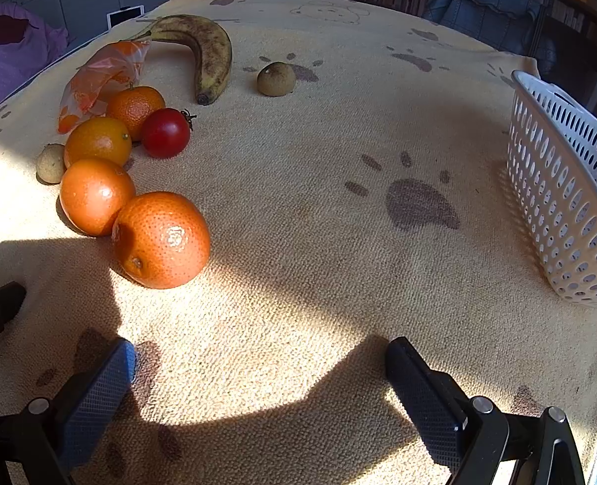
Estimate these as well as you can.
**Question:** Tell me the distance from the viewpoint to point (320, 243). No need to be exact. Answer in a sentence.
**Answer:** It's roughly 14 centimetres from the lens.

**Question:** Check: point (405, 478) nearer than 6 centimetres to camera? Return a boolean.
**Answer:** False

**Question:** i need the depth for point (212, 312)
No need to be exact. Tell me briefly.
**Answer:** Close to 11 centimetres.

